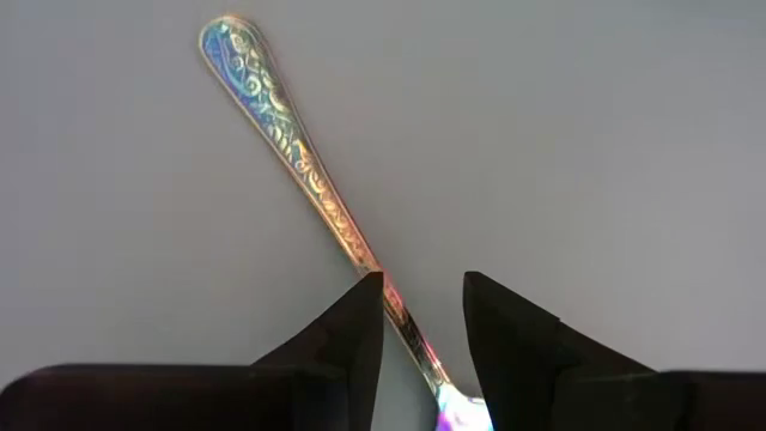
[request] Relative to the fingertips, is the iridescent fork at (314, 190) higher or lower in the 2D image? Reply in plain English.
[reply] In the 2D image, the iridescent fork at (314, 190) appears higher than the fingertips.
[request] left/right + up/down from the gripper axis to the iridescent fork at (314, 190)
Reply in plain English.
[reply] Move the gripper 1.3 inches left and 0.9 inches up.
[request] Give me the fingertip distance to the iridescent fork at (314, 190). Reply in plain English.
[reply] Around 1.7 inches, I'd say.
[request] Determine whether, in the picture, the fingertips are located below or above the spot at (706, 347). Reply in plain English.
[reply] The fingertips appear above the spot at (706, 347) in the picture.
